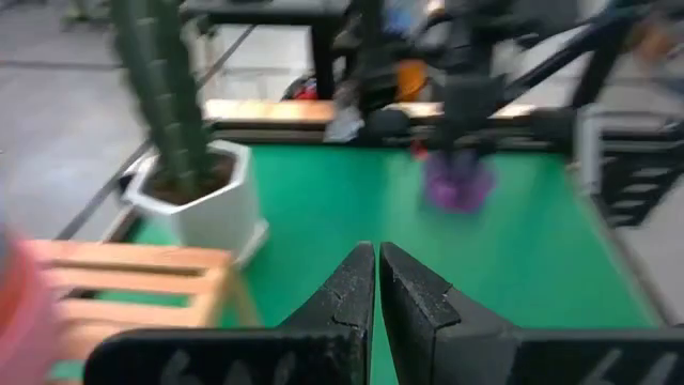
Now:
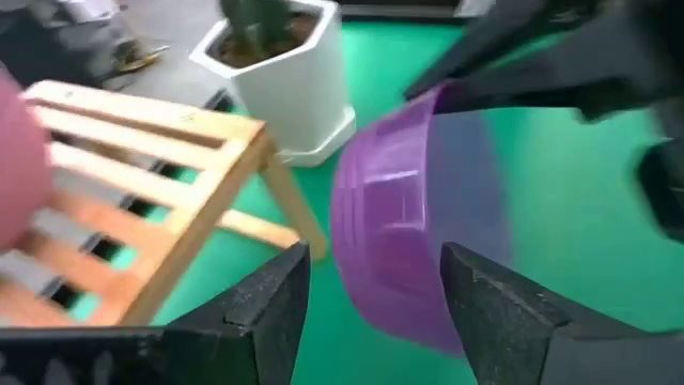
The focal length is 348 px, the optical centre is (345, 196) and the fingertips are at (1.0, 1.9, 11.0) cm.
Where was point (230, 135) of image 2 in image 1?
[207, 264]
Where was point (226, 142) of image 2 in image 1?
[206, 270]
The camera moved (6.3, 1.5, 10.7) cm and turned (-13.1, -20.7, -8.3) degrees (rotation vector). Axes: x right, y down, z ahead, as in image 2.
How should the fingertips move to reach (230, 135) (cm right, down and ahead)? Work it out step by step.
Match in image 1: (207, 264)
Lens distortion: small
Corrected for the turn = (207, 264) rotated by (13.1, 20.7, 8.3) degrees = (338, 171)
Parallax in x = 338 − 230 = 108 px
Pixels from centre = 338 − 345 = -7 px
Depth = (focal length × move right − pixels from centre × move ahead) ÷ parallax = (348 × 6.3 − (-7) × 10.7) ÷ 108 = (2192.4 − (-74.9)) ÷ 108 = 2267.3 ÷ 108 = 21.0 cm
Right of the camera = (x − centre x) × depth ÷ focal length = (230 − 345) × 21.0 ÷ 348 = -6.9 cm
Down from the camera = (y − centre y) × depth ÷ focal length = (135 − 196) × 21.0 ÷ 348 = -3.7 cm
From the fingertips = (right, down, depth) − fingertips = (-6.9, -3.7, 21.0) − (1.0, 1.9, 11.0) = (-7.9, -5.6, 10.0) cm
Between the fingers? no
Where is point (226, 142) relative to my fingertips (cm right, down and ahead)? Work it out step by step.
Match in image 1: (206, 270)
Lens distortion: small
Corrected for the turn = (206, 270) rotated by (13.1, 20.7, 8.3) degrees = (337, 176)
Parallax in x = 337 − 226 = 111 px
Pixels from centre = 337 − 345 = -8 px
Depth = (focal length × move right − pixels from centre × move ahead) ÷ parallax = (348 × 6.3 − (-8) × 10.7) ÷ 111 = (2192.4 − (-85.6)) ÷ 111 = 2278 ÷ 111 = 20.5 cm
Right of the camera = (x − centre x) × depth ÷ focal length = (226 − 345) × 20.5 ÷ 348 = -7.0 cm
Down from the camera = (y − centre y) × depth ÷ focal length = (142 − 196) × 20.5 ÷ 348 = -3.2 cm
From the fingertips = (right, down, depth) − fingertips = (-7.0, -3.2, 20.5) − (1.0, 1.9, 11.0) = (-8.0, -5.1, 9.5) cm
Between the fingers? no
